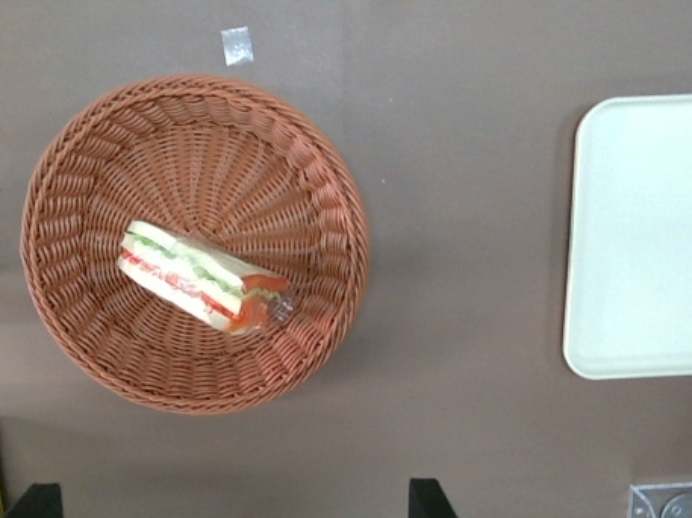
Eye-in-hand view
please estimate depth for the basket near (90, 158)
Answer in a sentence.

The basket sits about 506 mm away.

How much more forward travel do the fingers need to be level with the sandwich? Tell me briefly.

297 mm or so.

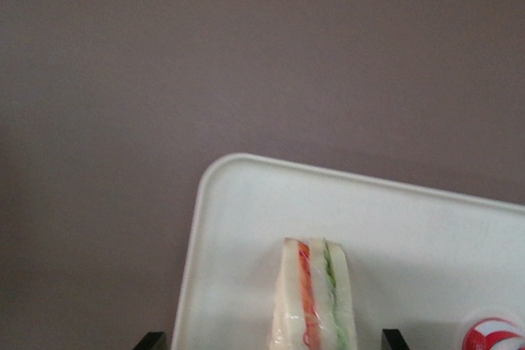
please estimate depth for the sandwich near (314, 338)
Answer in a sentence.

The sandwich near (314, 338) sits about 230 mm away.

How much more forward travel do the fingers need to be level with the cream-beige tray near (249, 216)? Tell me briefly.

134 mm or so.

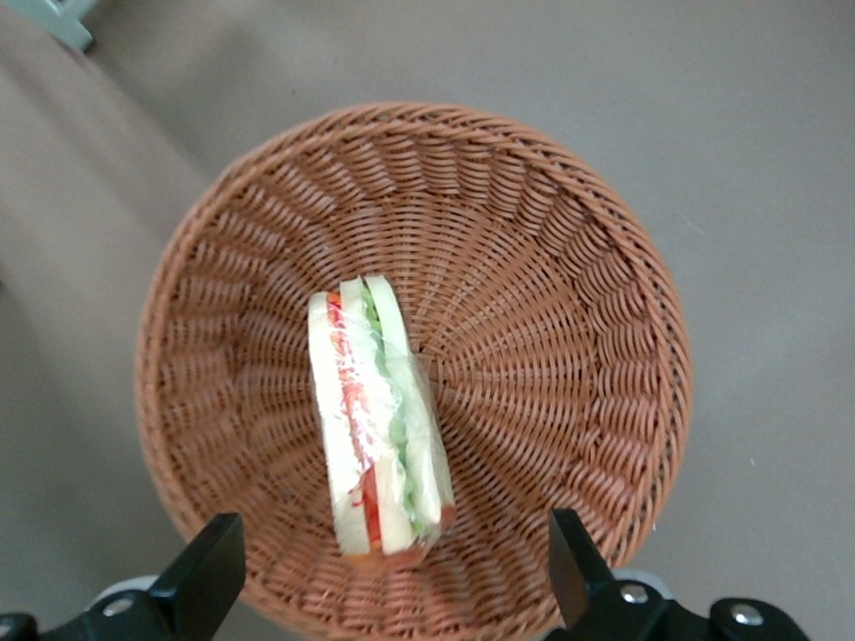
please estimate depth for the sandwich
Answer in a sentence.

The sandwich sits about 233 mm away.

How much more forward travel do the fingers need to be level with the basket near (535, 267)? Tell me briefly.

154 mm or so.

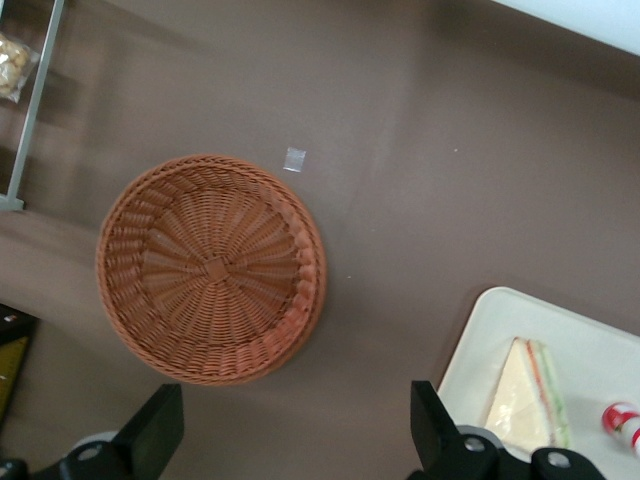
please estimate depth for the tray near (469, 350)
Answer in a sentence.

The tray sits about 535 mm away.

How much more forward travel do the fingers need to be level with the basket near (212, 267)? Tell me briefly.

366 mm or so.

